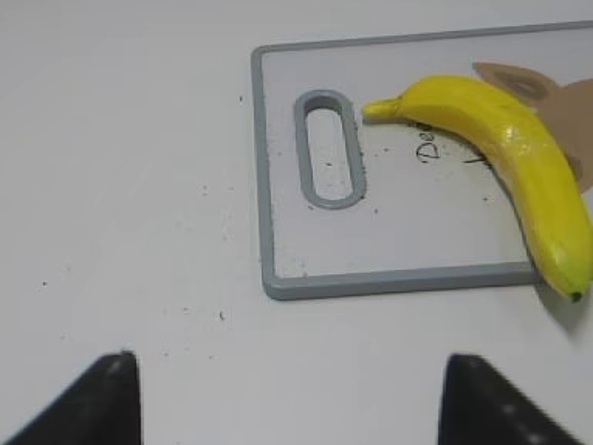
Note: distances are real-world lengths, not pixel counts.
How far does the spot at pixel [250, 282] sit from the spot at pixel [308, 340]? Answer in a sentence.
Measured in 3D, the distance from the spot at pixel [308, 340] to the spot at pixel [250, 282] is 5.1 cm.

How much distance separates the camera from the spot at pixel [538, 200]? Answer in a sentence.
The spot at pixel [538, 200] has a depth from the camera of 42.5 cm.

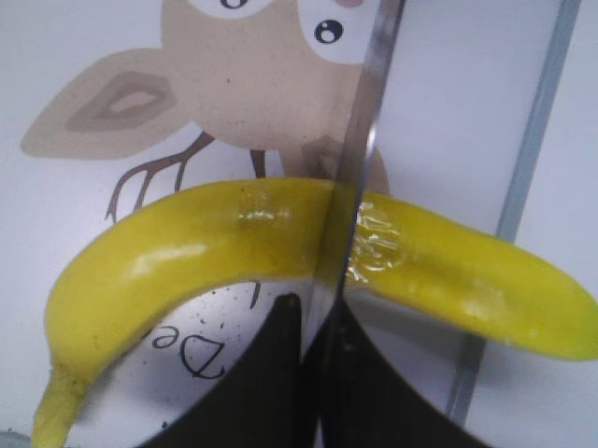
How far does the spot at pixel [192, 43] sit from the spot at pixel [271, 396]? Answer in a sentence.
Measured in 3D, the distance from the spot at pixel [271, 396] to the spot at pixel [192, 43] is 12.4 cm.

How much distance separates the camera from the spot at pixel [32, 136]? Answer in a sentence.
The spot at pixel [32, 136] has a depth from the camera of 15.2 cm.

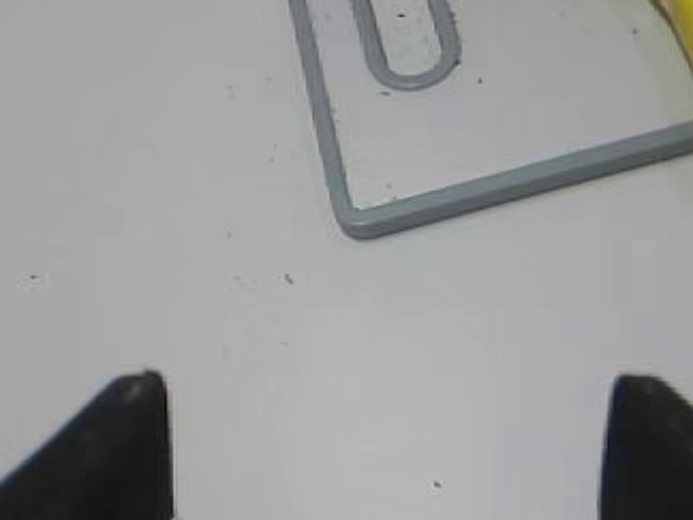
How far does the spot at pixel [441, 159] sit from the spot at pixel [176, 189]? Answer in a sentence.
Measured in 3D, the distance from the spot at pixel [176, 189] to the spot at pixel [441, 159] is 11.4 cm.

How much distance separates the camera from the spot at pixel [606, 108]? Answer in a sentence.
The spot at pixel [606, 108] has a depth from the camera of 41.4 cm.

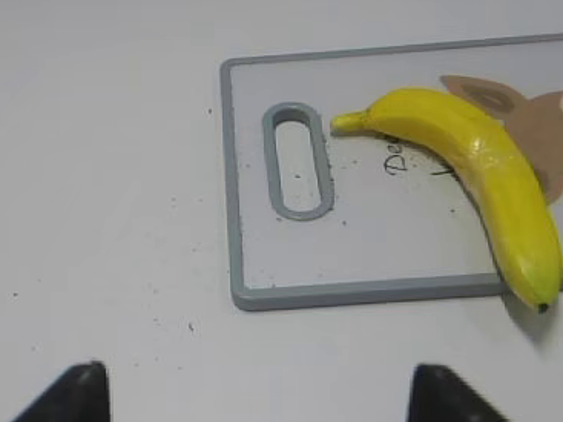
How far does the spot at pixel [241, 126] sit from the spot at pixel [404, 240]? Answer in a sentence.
Measured in 3D, the distance from the spot at pixel [404, 240] to the spot at pixel [241, 126] is 14.7 cm.

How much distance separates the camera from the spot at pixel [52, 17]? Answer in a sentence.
The spot at pixel [52, 17] has a depth from the camera of 63.4 cm.

